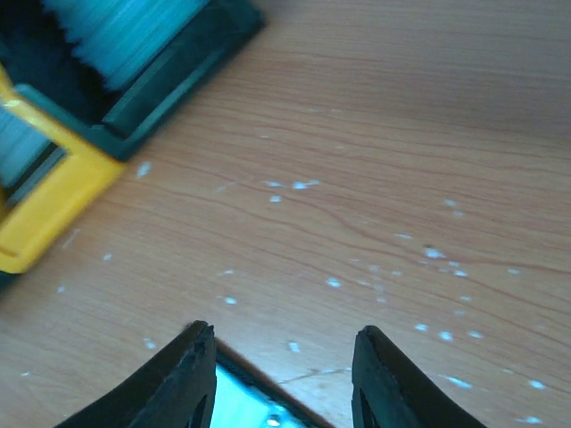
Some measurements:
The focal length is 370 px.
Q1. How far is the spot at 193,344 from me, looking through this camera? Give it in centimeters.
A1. 7.7cm.

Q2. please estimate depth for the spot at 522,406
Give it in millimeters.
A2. 182mm.

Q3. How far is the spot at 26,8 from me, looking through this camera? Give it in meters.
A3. 0.234m.

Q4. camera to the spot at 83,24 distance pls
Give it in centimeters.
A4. 24.1cm.

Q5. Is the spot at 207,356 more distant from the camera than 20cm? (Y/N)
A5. N.

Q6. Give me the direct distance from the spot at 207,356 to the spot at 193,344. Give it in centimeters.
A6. 1.4cm.

